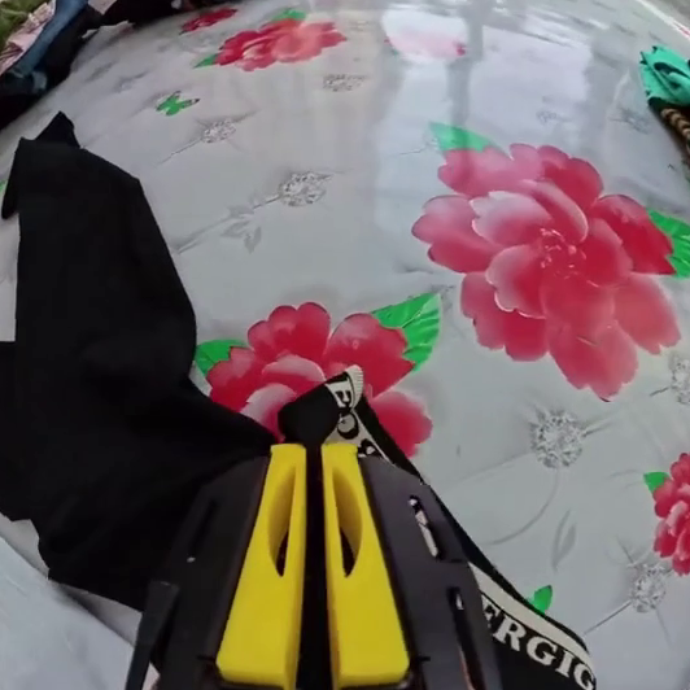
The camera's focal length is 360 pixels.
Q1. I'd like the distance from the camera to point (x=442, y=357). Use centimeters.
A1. 24.4 centimeters.

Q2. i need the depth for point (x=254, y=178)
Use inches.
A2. 12.3 inches.

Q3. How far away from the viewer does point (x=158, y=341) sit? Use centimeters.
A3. 26.4 centimeters.

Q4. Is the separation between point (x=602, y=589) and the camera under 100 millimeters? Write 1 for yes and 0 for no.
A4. 0

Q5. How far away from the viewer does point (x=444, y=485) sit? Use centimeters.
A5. 21.4 centimeters.

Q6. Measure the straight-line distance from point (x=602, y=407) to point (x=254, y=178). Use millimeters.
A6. 326 millimeters.

